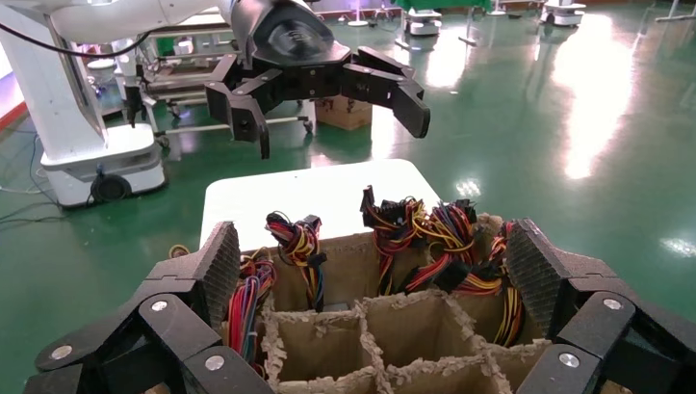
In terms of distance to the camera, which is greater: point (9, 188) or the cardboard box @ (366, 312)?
Point (9, 188).
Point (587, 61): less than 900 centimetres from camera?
Yes.
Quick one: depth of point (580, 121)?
About 341 centimetres.
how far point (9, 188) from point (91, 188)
About 81 centimetres.
